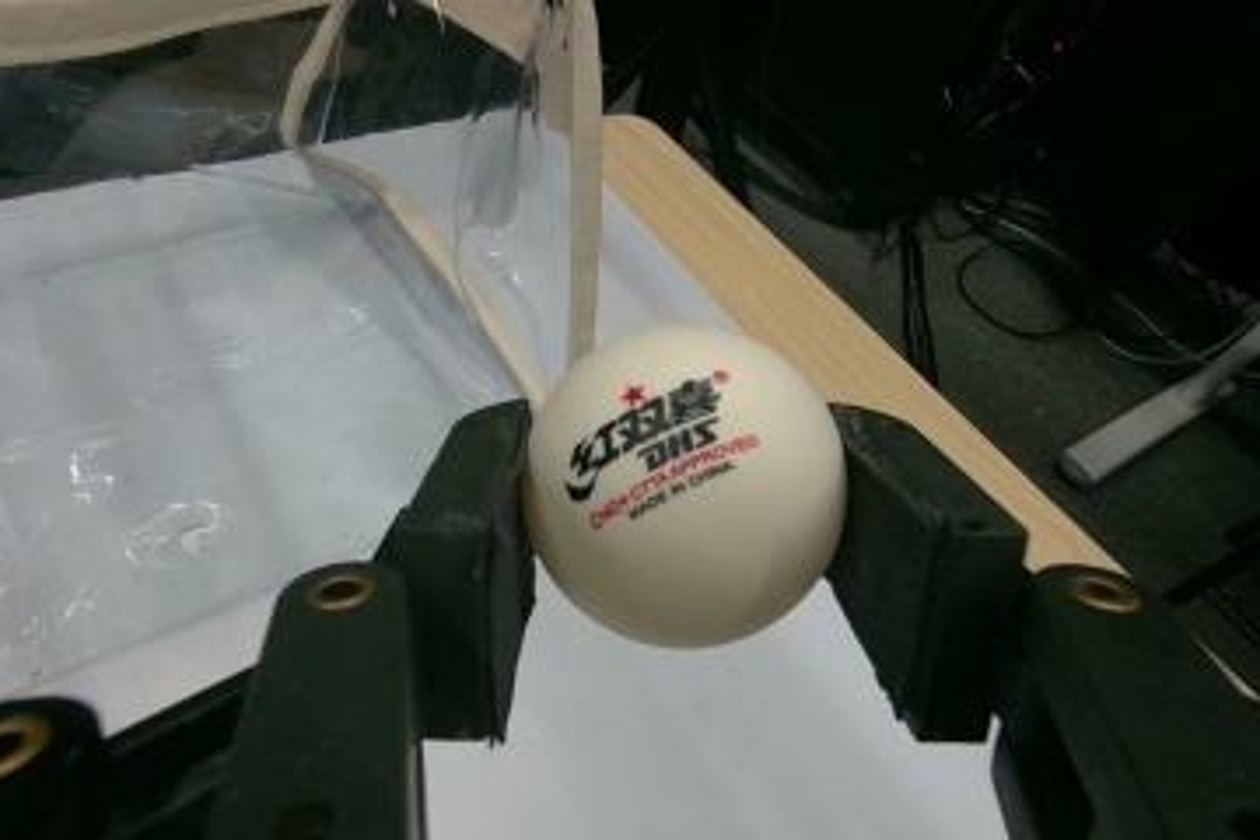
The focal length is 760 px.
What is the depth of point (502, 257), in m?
0.309
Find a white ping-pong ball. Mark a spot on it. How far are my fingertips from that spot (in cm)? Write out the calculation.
Where the fingertips would meet: at (674, 477), depth ~ 11.2 cm
White ping-pong ball: at (684, 481), depth ~ 8.4 cm
Forward = object depth - fingertip depth = 8.4 - 11.2 = -2.8 cm
Right of the fingertips ~ -0.1 cm
Down from the fingertips ~ -0.2 cm
Straight-line distance = sqrt(forward**2 + right**2 + down**2) = sqrt((-2.8)**2 + (-0.1)**2 + (-0.2)**2) = 2.8 cm
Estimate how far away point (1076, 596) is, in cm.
6.8
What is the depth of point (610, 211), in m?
0.465
